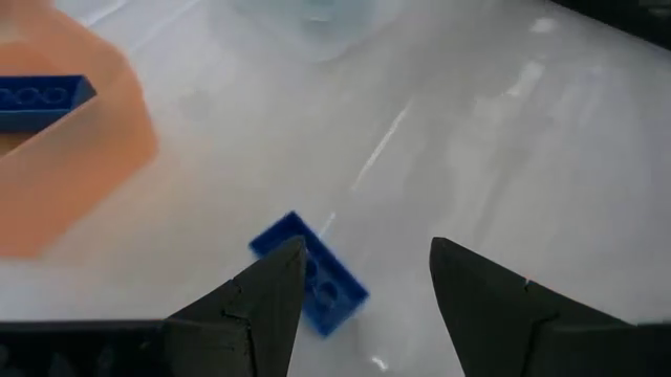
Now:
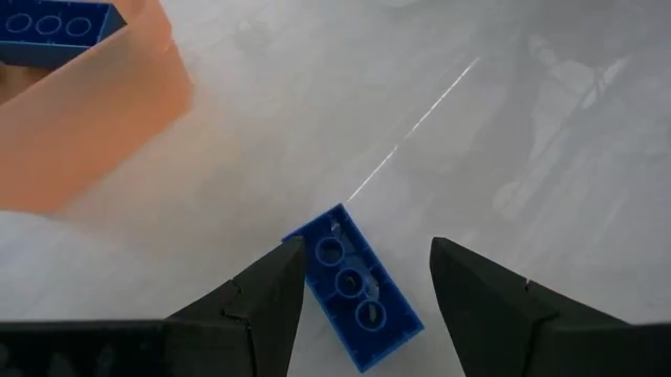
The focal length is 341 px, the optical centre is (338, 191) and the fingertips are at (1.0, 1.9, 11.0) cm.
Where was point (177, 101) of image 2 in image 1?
[145, 150]
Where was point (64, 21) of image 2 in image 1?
[41, 92]
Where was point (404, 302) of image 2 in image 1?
[354, 282]
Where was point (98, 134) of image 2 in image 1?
[80, 180]
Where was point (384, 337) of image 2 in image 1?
[340, 310]
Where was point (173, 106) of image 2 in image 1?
[142, 154]
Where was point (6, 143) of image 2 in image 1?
[8, 189]
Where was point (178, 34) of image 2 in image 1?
[146, 96]
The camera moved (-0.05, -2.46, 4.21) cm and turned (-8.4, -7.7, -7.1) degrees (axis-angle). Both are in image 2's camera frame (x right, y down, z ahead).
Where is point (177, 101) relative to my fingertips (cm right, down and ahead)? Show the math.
Same point in image 1: (145, 150)
Lens distortion: small
Corrected for the turn = (145, 150) rotated by (8.4, 7.7, 7.1) degrees = (206, 82)
Disparity in x = 206 - 177 = 29 px
Pixels from centre = 206 - 338 = -132 px
Depth = (focal length × move right - pixels from centre × move ahead) / disparity = (341 × (-0.05) - (-132) × 4.21) / 29 = (-17.05 - (-555.72)) / 29 = 538.67 / 29 = 18.6 cm
Right of the camera = (x - centre x) × depth / focal length = (177 - 338) × 18.6 / 341 = -8.8 cm
Down from the camera = (y - centre y) × depth / focal length = (101 - 191) × 18.6 / 341 = -4.9 cm
From the fingertips = (right, down, depth) - fingertips = (-8.8, -4.9, 18.6) - (1.0, 1.9, 11.0) = (-9.8, -6.8, 7.6) cm
Would closing now pinch that exact spot? no
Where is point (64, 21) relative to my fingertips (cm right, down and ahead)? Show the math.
Same point in image 1: (41, 92)
Lens distortion: small
Corrected for the turn = (41, 92) rotated by (8.4, 7.7, 7.1) degrees = (115, 15)
Disparity in x = 115 - 64 = 51 px
Pixels from centre = 115 - 338 = -223 px
Depth = (focal length × move right - pixels from centre × move ahead) / disparity = (341 × (-0.05) - (-223) × 4.21) / 51 = (-17.05 - (-938.83)) / 51 = 921.78 / 51 = 18.1 cm
Right of the camera ≈ -14.8 cm
Down from the camera ≈ -9.2 cm
From the fingertips = (right, down, depth) - fingertips = (-14.8, -9.2, 18.1) - (1.0, 1.9, 11.0) = (-15.8, -11.1, 7.1) cm
Would closing now pinch that exact spot? no
